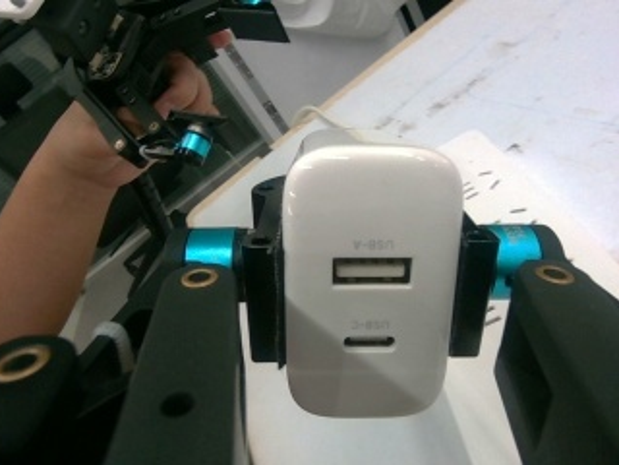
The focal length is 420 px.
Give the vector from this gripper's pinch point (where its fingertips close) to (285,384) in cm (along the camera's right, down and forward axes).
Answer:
(-2.6, 8.9, 15.2)

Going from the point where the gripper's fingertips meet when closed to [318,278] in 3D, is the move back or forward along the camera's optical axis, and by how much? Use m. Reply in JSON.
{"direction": "back", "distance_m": 0.030}

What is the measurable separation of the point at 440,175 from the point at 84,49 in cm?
24.5

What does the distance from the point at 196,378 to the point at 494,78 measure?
1.344 feet

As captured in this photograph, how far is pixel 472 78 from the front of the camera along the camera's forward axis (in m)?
0.40

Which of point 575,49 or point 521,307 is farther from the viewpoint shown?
point 575,49

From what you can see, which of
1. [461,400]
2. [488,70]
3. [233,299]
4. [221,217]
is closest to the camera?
[233,299]

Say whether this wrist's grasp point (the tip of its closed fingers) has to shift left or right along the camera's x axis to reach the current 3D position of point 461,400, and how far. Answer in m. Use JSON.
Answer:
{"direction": "right", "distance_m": 0.049}

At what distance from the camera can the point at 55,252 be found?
330mm

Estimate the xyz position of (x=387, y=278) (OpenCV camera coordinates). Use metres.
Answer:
(0.016, 0.009, 0.083)

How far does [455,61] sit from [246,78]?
141.2 centimetres

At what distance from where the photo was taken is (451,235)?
79mm

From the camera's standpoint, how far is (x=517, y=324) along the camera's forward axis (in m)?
0.07

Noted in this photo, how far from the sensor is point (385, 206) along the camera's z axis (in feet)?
0.26

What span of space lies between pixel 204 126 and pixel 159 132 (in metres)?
0.03

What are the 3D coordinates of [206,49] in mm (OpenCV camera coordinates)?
(-67, -118, 272)

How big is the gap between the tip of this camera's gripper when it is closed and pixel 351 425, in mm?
143

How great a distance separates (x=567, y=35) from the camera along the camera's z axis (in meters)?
0.36

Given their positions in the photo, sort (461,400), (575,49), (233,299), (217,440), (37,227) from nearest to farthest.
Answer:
(217,440)
(233,299)
(461,400)
(37,227)
(575,49)

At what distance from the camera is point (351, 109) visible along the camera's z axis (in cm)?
51.5

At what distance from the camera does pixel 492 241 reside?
0.271ft

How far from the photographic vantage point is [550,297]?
67 mm

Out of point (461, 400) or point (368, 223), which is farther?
point (461, 400)

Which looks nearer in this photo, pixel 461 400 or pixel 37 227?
pixel 461 400

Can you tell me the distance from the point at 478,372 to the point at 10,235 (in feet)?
1.10

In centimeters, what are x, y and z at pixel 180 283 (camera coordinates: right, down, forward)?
(-2.2, 0.9, 7.2)
